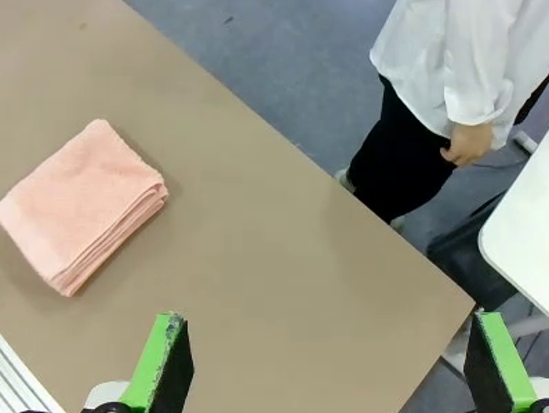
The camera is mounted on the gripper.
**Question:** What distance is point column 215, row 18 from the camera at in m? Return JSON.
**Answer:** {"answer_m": 2.09}

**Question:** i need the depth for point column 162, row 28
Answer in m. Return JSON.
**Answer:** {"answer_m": 2.05}

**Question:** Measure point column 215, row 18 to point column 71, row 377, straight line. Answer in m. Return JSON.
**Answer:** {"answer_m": 1.77}

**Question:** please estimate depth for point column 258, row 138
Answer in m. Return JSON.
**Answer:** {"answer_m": 0.89}

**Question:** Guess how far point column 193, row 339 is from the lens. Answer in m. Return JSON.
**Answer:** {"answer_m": 0.75}

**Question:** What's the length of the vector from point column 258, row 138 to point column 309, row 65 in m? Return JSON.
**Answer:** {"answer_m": 1.26}

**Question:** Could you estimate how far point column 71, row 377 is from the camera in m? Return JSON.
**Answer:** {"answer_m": 0.71}

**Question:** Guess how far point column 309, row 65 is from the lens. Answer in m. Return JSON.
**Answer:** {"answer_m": 2.05}

